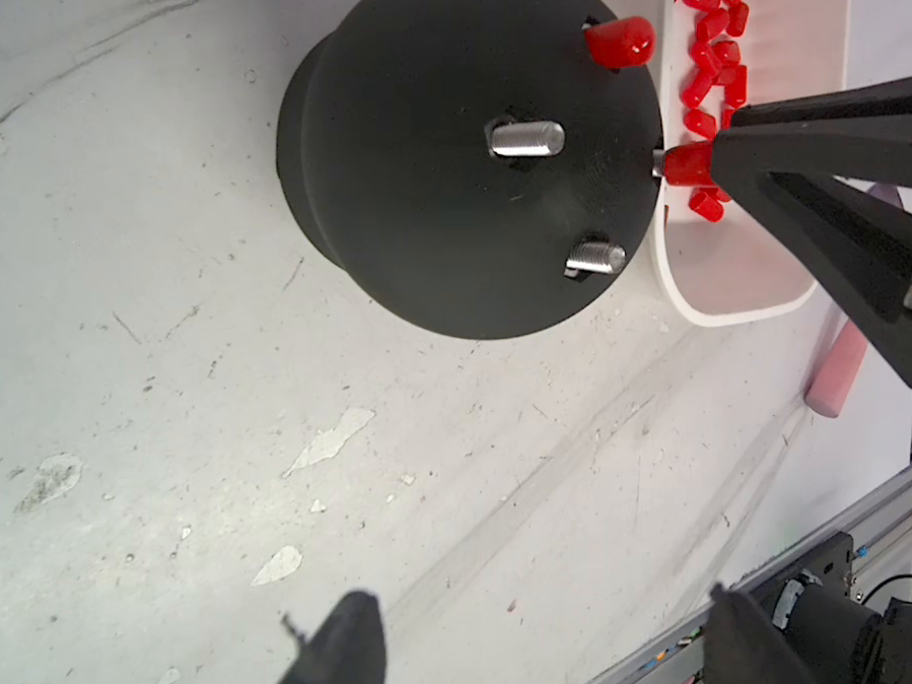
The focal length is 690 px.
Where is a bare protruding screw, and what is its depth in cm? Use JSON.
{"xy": [521, 140], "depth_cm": 17.2}
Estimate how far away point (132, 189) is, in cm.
21.7
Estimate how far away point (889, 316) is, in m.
0.17
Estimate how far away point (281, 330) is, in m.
0.25
